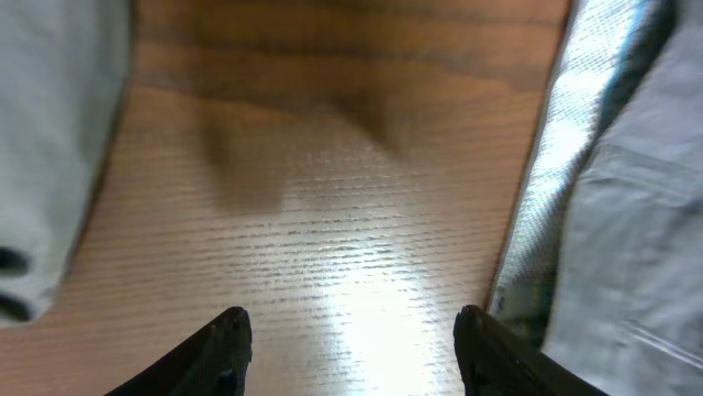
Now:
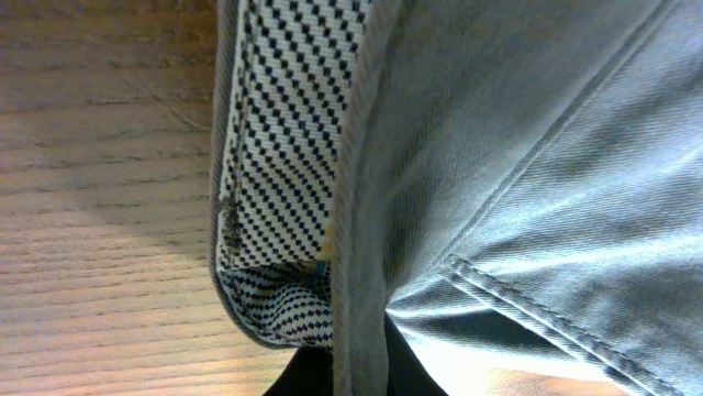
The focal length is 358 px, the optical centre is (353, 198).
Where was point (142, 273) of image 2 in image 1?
[326, 370]
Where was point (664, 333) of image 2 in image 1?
out of view
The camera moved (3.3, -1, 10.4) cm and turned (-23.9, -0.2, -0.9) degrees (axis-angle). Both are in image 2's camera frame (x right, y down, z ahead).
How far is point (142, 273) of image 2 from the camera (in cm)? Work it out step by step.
Match in image 1: (326, 370)
Lens distortion: small
Without the rotation = (326, 370) rotated by (23.9, 0.2, 0.9) degrees = (329, 209)
Parallax in x = 329 − 142 = 187 px
Pixels from centre = 329 − 353 = -24 px
Depth = (focal length × move right − pixels from centre × move ahead) / parallax = (358 × 3.3 − (-24) × 10.4) / 187 = (1181.4 − (-249.6)) / 187 = 1431 / 187 = 7.7 cm
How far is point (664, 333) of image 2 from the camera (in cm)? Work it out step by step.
Match in image 1: out of view, so can't triangulate
Depth ≈ 12.4 cm
